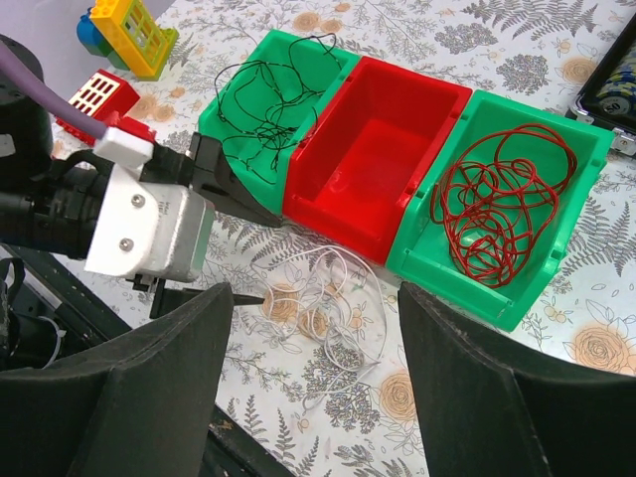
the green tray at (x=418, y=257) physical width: 0.119 metres.
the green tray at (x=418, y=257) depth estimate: 0.342 metres.
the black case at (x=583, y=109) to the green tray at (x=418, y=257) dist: 0.232 metres.
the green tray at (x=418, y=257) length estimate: 0.183 metres.
